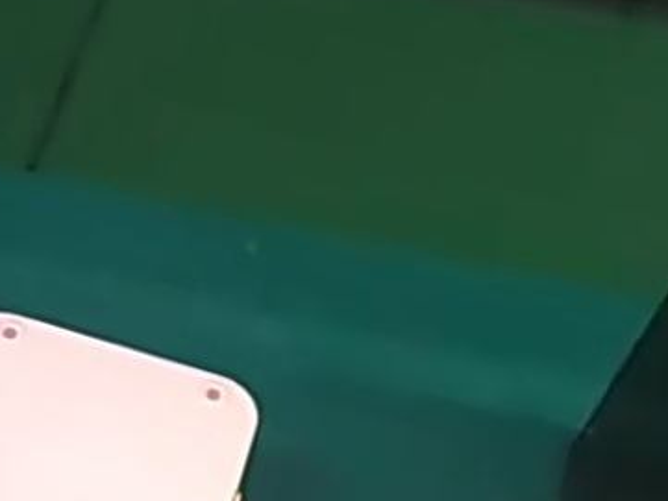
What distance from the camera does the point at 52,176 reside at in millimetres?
535

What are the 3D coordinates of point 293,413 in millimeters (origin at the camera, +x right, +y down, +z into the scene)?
(-15, 57, 481)

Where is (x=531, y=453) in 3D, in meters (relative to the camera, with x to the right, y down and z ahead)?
(0.065, 0.069, 0.481)

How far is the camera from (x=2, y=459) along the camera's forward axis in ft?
1.258

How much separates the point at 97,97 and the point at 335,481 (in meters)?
0.201

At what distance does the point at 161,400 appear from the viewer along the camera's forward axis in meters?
0.408

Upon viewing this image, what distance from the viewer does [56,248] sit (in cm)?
50.7

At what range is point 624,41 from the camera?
680 millimetres

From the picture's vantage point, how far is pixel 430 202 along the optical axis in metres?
0.596

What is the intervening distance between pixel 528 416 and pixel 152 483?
15.6 centimetres

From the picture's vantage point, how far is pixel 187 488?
1.279 feet

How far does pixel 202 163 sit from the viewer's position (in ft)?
1.893

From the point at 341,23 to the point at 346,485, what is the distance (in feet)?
0.864

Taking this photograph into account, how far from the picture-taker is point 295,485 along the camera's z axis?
46.3 centimetres

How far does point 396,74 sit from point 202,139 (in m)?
0.110

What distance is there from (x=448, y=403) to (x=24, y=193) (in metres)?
0.180

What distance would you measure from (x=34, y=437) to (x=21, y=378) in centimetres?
2.3

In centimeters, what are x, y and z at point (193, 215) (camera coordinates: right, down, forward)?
(-5.6, -1.4, 54.0)
